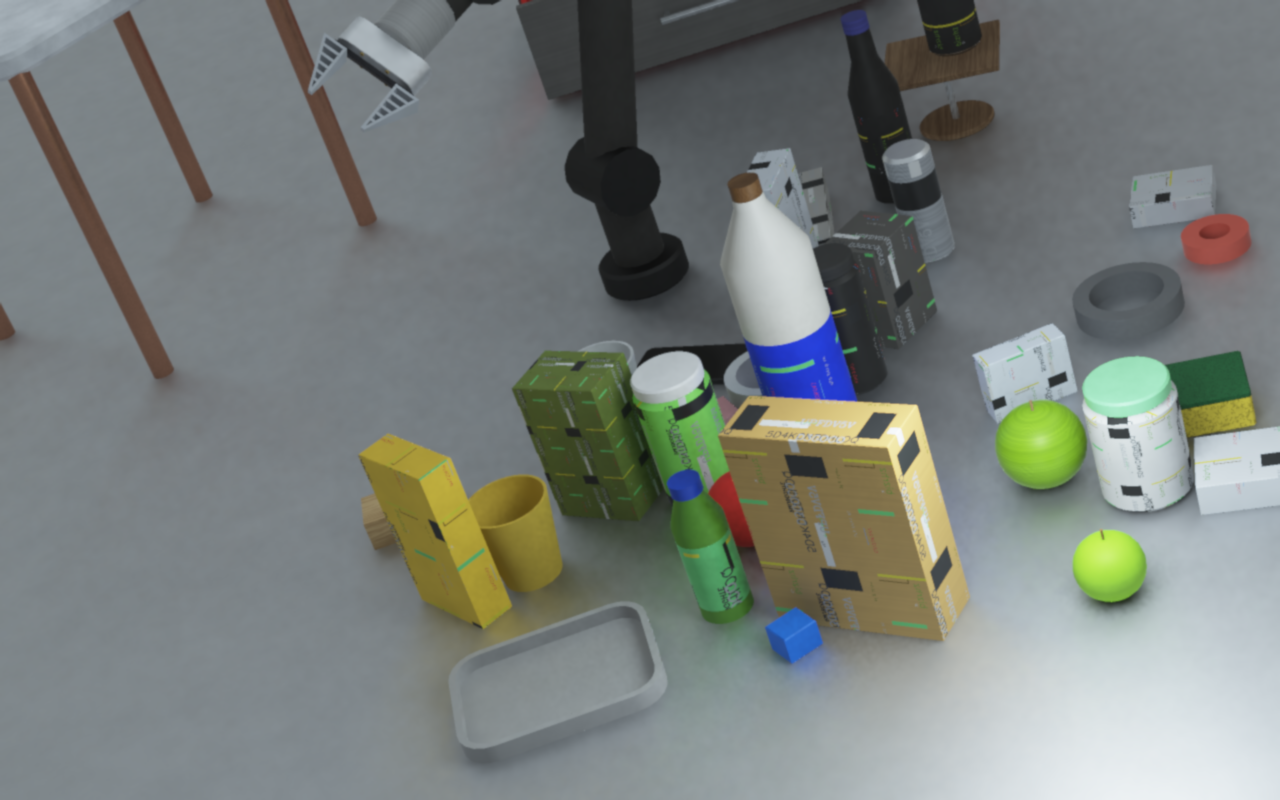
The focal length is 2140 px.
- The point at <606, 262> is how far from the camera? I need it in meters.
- 2.56 m.
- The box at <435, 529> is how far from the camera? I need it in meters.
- 2.01 m.
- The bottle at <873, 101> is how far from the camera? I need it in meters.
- 2.47 m.
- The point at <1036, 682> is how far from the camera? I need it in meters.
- 1.77 m.
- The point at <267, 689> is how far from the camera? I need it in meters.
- 2.09 m.
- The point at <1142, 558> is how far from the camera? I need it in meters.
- 1.80 m.
